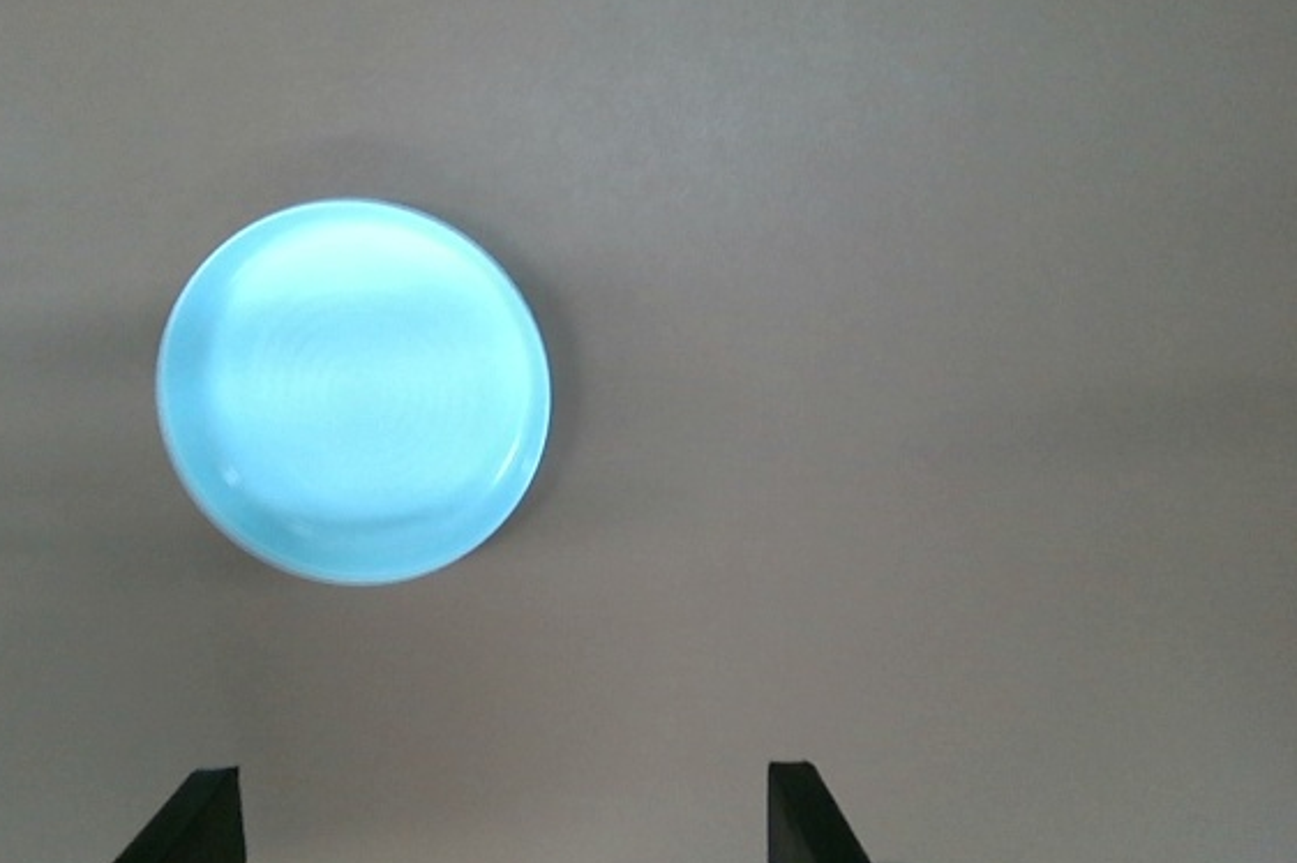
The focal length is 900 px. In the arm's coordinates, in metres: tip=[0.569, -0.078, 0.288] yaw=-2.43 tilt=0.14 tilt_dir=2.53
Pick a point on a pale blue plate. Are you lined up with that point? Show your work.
Pale blue plate: pixel (356, 365)
Spot straight below the gripper: (517, 433)
Error right in the image ≈ -0.078 m
Error up in the image ≈ 0.035 m
Image right, in the arm's axes = (cos(yaw), sin(yaw)) = (cos(-2.43), sin(-2.43)) = (-0.757, -0.653)
Image up, in the arm's axes = (-sin(yaw), cos(yaw)) = (0.653, -0.757)
Move = error right × image right + error up × image up = -0.078 × (-0.757, -0.653) + 0.035 × (0.653, -0.757) = (0.082, 0.024) m
Target = tip + move = (0.569, -0.078) + (0.082, 0.024) = (0.651, -0.054) m
Length of the move = √(0.082² + 0.024²) = 0.085 m
Lined up (within 0.02 m)? 0.085 ≥ 0.02, so no
